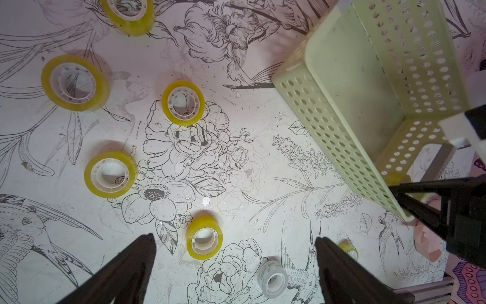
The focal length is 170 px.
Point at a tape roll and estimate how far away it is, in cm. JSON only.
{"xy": [75, 84], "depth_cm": 17.7}
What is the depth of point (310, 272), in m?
0.310
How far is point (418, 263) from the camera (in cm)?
41.9
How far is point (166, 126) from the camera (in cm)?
20.8
